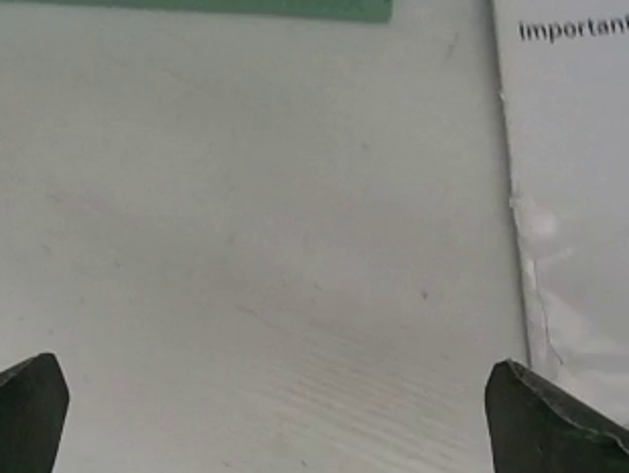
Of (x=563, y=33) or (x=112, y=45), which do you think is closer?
(x=563, y=33)

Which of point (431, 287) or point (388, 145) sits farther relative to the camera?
point (388, 145)

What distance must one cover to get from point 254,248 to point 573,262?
12.7 centimetres

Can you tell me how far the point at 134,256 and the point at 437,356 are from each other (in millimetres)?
129

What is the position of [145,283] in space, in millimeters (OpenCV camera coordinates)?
(-69, 19, 323)

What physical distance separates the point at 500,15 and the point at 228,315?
0.548ft

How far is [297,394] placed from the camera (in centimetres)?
30.6

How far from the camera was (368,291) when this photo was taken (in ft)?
1.045

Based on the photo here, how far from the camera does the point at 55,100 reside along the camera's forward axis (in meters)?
0.352

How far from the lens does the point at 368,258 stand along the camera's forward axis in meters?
0.323

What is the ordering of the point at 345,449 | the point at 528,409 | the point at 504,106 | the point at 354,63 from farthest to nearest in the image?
the point at 354,63
the point at 504,106
the point at 345,449
the point at 528,409

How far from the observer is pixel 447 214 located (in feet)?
1.077

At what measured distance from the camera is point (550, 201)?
31.8 cm

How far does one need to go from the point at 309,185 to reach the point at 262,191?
0.77 inches

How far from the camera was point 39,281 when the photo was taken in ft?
1.066

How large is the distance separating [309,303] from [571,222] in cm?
10.9

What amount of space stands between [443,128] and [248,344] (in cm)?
12.2

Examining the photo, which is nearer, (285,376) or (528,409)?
(528,409)

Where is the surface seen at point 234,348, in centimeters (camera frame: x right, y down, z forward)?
(-3.2, 4.4, 31.3)

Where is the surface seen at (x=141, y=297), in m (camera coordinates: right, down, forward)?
(-0.070, 0.025, 0.321)

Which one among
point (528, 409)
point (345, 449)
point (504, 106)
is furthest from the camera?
point (504, 106)

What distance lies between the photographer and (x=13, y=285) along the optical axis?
0.325 m

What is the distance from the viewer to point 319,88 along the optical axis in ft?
1.144
